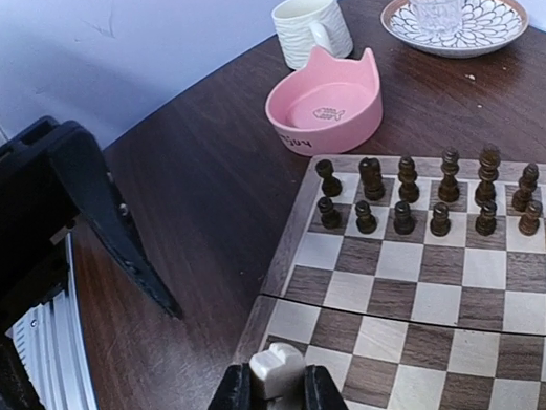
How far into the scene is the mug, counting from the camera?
41.4 cm

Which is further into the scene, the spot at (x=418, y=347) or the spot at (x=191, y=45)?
the spot at (x=191, y=45)

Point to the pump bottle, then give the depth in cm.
not in frame

